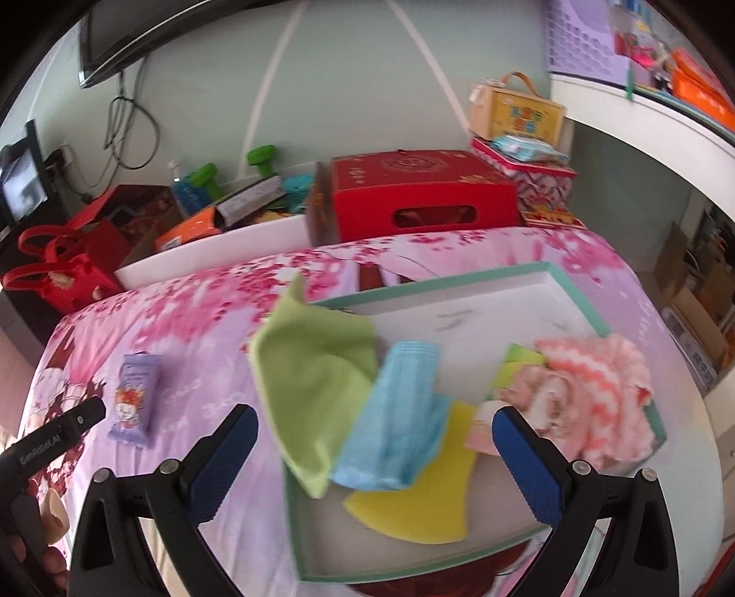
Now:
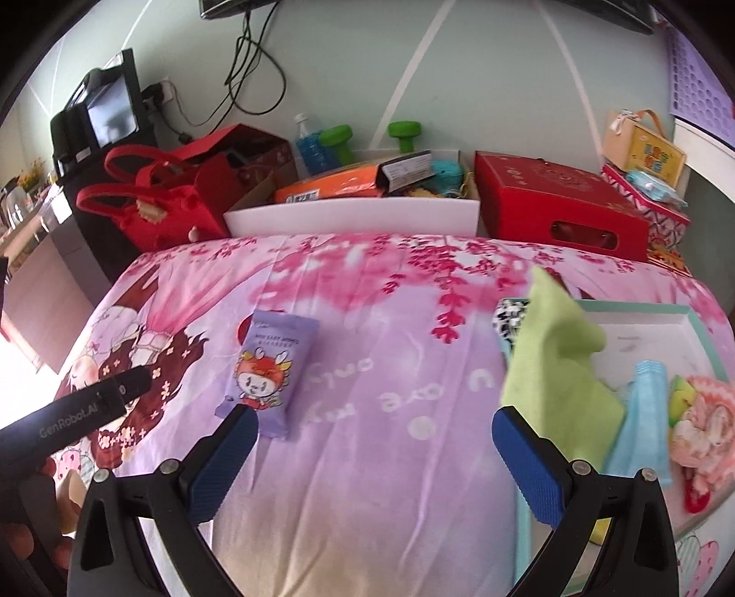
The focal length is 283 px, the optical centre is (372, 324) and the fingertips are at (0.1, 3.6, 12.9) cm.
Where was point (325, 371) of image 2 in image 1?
[171, 393]
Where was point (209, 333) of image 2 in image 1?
[107, 378]
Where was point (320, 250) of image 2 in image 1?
[178, 293]
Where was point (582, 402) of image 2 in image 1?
[336, 393]
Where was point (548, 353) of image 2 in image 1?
[271, 357]
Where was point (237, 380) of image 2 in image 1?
[115, 409]
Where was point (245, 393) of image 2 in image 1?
[120, 418]
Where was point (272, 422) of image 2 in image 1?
[137, 437]
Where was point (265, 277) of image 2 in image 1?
[140, 324]
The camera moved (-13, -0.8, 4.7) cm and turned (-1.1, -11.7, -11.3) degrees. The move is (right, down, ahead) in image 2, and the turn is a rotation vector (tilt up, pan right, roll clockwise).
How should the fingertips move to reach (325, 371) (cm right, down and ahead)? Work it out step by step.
In image 1: (171, 393)
Lens distortion: too large to triangulate
Estimated depth ≈ 22.8 cm
Right of the camera ≈ -3.9 cm
Down from the camera ≈ 3.9 cm
From the fingertips = (right, down, depth) − fingertips = (-3.9, 3.9, 22.8) − (0.1, 3.6, 12.9) = (-4.0, 0.3, 9.9) cm
If I closed now, would that point be between the fingertips? no
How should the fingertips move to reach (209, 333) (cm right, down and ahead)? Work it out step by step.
In image 1: (107, 378)
Lens distortion: too large to triangulate
Estimated depth ≈ 26.8 cm
Right of the camera ≈ -17.5 cm
Down from the camera ≈ 1.0 cm
From the fingertips = (right, down, depth) − fingertips = (-17.5, 1.0, 26.8) − (0.1, 3.6, 12.9) = (-17.6, -2.6, 13.9) cm
If I closed now, would that point be between the fingertips? no
